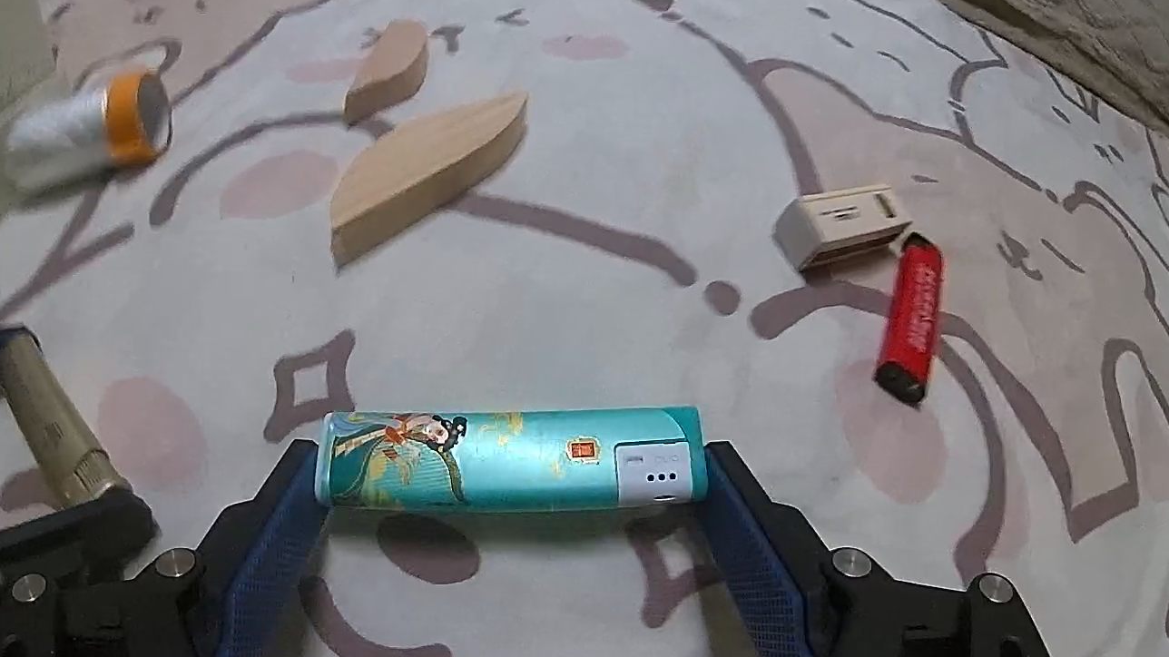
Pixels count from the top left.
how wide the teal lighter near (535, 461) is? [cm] around 2cm
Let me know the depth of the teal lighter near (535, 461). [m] around 0.11m
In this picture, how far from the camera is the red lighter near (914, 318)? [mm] around 148mm
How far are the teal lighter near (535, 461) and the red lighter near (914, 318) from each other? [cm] around 14cm
